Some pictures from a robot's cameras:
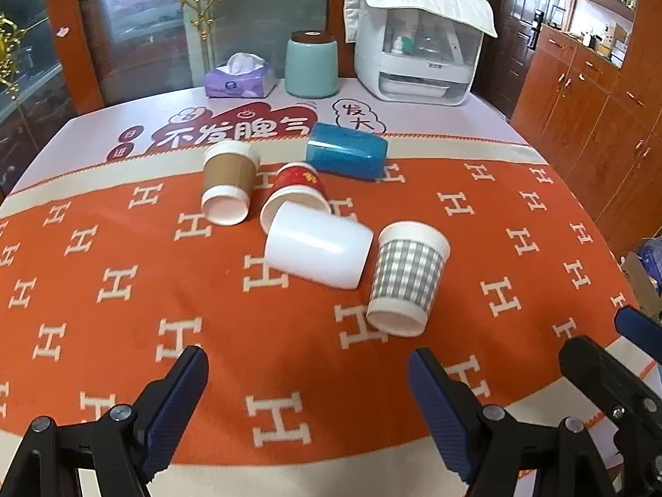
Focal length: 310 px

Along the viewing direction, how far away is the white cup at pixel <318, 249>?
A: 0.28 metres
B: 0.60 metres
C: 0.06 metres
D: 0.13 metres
A
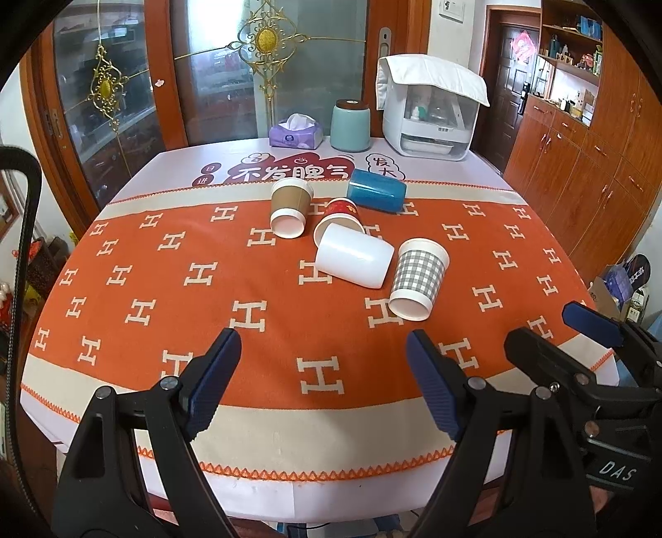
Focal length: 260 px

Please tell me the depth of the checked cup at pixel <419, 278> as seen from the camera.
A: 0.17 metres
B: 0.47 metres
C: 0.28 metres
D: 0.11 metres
C
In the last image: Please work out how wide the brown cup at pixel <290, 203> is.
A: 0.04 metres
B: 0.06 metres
B
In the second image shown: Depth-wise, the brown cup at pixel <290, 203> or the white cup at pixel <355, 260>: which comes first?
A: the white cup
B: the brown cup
A
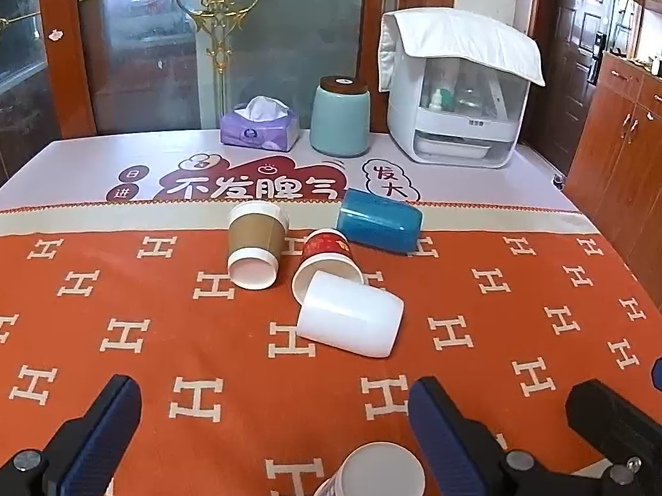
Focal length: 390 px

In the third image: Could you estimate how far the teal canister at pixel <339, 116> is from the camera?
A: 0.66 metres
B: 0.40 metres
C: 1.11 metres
A
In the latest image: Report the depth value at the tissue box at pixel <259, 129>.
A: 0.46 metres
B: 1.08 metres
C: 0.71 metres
C
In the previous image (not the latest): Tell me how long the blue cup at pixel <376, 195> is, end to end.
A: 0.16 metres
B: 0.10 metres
B
